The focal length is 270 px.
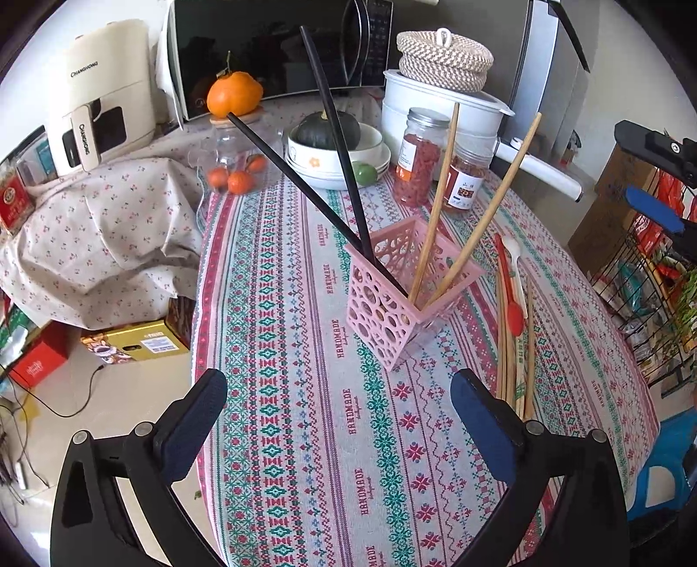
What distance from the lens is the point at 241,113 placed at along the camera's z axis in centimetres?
29.1

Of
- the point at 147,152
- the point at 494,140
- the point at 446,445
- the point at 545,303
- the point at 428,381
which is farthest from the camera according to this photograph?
the point at 494,140

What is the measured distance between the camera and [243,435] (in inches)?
7.53

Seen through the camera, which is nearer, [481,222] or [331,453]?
[481,222]

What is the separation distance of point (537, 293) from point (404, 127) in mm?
329

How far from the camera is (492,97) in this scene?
0.341 meters

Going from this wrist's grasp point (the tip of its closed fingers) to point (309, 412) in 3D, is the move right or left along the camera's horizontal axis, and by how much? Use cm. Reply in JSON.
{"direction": "left", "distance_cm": 2.6}

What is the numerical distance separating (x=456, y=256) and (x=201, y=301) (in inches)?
10.16

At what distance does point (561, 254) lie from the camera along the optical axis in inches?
13.92

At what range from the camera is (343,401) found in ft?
0.713

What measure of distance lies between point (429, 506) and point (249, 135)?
0.295 meters

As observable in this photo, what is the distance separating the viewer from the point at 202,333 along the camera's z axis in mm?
247

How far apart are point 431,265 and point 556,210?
1552 millimetres

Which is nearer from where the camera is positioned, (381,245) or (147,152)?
(381,245)

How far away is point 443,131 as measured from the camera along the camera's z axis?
0.290 m

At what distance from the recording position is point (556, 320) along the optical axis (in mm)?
274

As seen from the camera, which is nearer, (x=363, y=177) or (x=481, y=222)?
(x=481, y=222)

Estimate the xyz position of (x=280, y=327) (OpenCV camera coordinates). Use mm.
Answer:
(-59, 33, 258)

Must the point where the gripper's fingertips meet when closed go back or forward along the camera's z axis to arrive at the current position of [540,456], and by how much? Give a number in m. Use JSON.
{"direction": "back", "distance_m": 0.082}

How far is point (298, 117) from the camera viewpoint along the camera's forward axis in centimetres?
48.4

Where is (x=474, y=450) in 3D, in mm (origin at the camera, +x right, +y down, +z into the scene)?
(119, 140, 187)

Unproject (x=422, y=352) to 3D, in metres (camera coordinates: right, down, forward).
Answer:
(0.080, 0.056, 0.248)

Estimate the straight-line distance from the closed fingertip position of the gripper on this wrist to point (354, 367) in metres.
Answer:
0.112

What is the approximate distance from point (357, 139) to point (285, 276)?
9.75 inches

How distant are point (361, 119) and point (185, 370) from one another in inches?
29.42

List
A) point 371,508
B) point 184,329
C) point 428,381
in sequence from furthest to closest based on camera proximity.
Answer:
point 184,329
point 428,381
point 371,508

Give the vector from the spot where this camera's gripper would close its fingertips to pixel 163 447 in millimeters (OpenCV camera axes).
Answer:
(-51, 9, -76)
